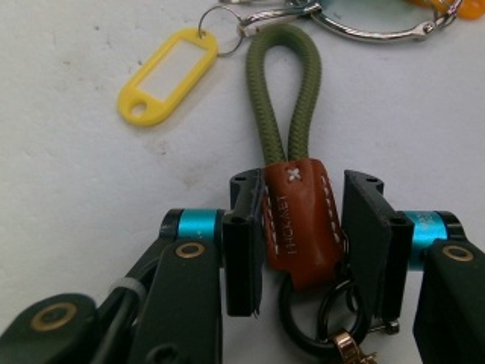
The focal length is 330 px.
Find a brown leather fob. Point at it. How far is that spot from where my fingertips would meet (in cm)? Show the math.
Where the fingertips would meet: pixel (299, 203), depth ≈ 11.4 cm
Brown leather fob: pixel (305, 251), depth ≈ 10.2 cm
Forward = object depth − fingertip depth = 10.2 − 11.4 = -1.2 cm
Right of the fingertips ≈ 0.1 cm
Down from the fingertips ≈ 1.4 cm
Straight-line distance = √(forward² + right² + down²) = √((-1.2)² + 0.1² + 1.4²) = 1.8 cm
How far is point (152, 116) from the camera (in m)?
0.120
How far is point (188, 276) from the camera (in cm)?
6.0
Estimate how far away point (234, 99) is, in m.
0.130
